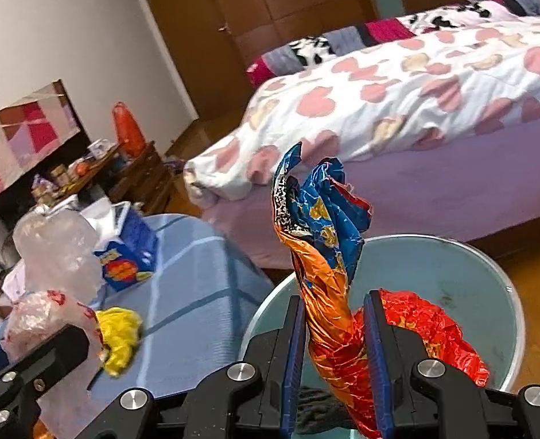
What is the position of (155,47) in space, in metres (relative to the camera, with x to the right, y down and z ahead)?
(-1.402, -1.955, 3.633)

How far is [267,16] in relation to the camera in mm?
2928

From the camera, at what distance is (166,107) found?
11.898ft

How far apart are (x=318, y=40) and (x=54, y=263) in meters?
1.677

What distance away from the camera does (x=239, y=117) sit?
12.034 feet

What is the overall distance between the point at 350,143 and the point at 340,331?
680mm

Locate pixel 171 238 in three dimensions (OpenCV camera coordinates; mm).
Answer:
(-136, 26, 478)

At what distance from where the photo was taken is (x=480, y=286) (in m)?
0.258

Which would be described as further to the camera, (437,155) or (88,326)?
(437,155)

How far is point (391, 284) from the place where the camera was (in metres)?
0.342

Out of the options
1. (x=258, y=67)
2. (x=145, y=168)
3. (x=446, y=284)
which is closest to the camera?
(x=446, y=284)

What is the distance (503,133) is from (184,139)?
11.618ft

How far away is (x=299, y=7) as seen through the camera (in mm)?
2832

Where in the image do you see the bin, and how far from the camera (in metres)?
(501, 299), 0.221 metres

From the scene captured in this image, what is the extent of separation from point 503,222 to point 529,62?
16.78 inches

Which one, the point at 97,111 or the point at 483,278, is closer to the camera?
the point at 483,278

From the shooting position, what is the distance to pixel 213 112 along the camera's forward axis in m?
4.093

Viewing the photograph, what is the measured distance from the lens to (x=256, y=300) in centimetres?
34.6

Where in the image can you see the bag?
(48, 281)
